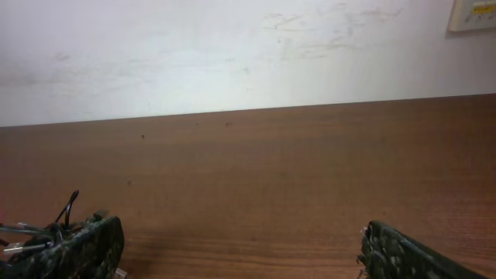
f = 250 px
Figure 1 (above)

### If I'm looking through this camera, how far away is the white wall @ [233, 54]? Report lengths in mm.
571 mm or so.

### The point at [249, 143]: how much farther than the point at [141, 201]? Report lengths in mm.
by 110 mm

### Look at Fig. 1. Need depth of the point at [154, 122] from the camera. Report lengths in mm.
Its depth is about 635 mm.

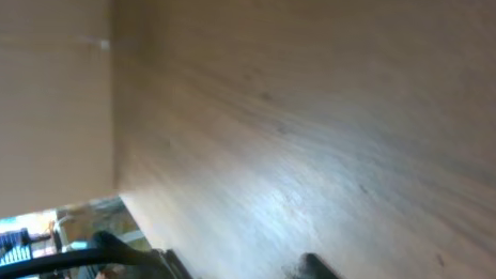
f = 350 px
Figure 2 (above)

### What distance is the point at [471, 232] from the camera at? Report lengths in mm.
Roughly 216 mm from the viewpoint.

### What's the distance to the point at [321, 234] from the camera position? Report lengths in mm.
320 mm or so.

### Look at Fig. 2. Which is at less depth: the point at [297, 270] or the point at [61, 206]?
The point at [297, 270] is in front.

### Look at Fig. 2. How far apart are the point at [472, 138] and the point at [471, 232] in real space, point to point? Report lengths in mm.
roughly 58 mm

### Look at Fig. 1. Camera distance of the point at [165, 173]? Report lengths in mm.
It's roughly 433 mm from the lens.

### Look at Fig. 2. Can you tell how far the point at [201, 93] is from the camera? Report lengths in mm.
It's roughly 469 mm from the lens.

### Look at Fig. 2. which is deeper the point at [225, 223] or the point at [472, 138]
The point at [225, 223], it's more distant.

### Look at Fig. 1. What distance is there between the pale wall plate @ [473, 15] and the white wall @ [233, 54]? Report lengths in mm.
They're about 464 mm apart.

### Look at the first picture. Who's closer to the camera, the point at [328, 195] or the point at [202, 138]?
Closer: the point at [328, 195]

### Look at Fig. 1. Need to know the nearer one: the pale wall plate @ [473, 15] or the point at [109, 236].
It's the point at [109, 236].

